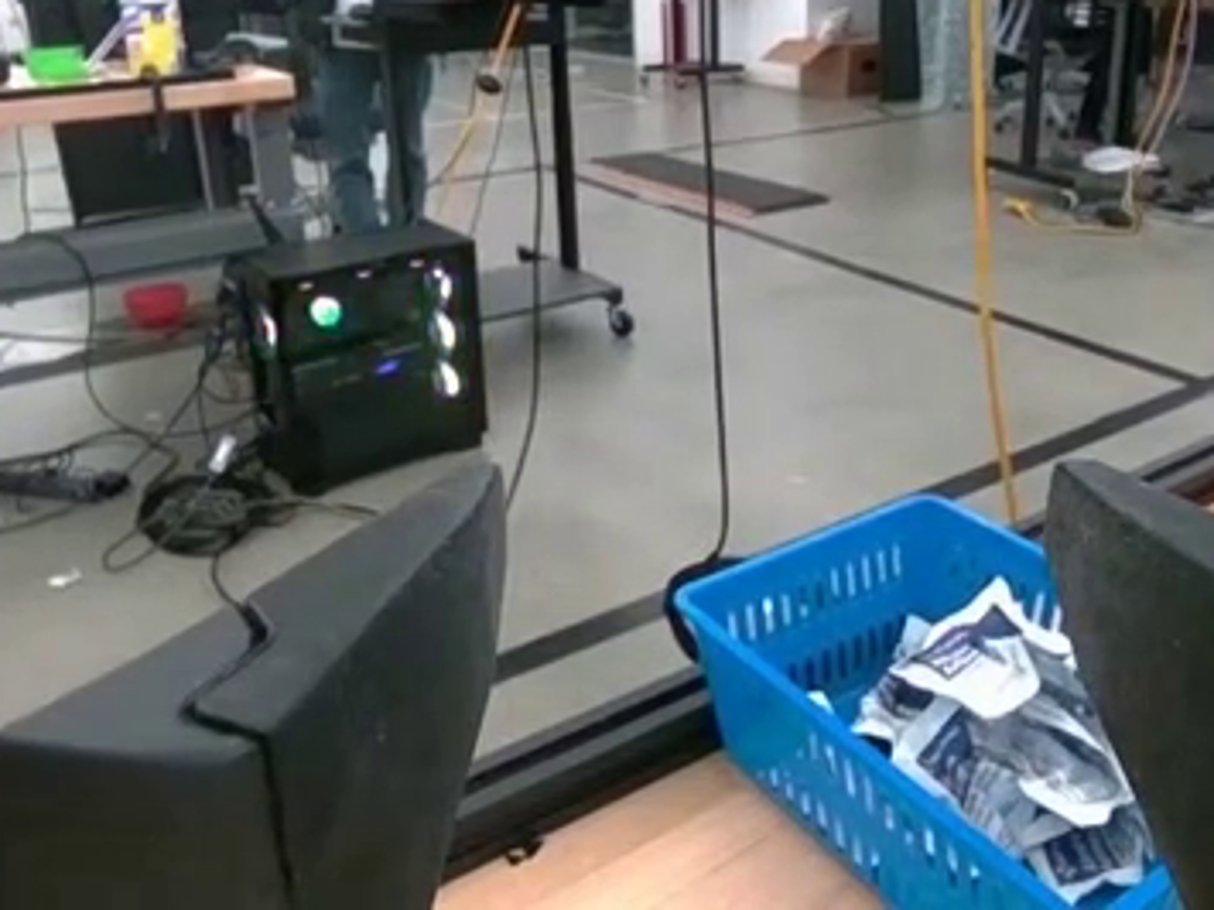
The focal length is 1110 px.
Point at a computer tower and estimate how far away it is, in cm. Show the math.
Position in the image: (360, 299)
Edges: (345, 238), (390, 467)
Size in the image = sqrt((390 - 345)**2 + (467 - 238)**2) = 233 px
Real size ~ 47.1 cm
Distance = focal length * real size / size in the image = 1110 * 47.1 / 233 = 224.4 cm
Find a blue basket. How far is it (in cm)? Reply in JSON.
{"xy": [801, 614], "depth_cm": 35.2}
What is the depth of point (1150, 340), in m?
2.650
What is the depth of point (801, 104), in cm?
529.1
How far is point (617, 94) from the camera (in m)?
5.401
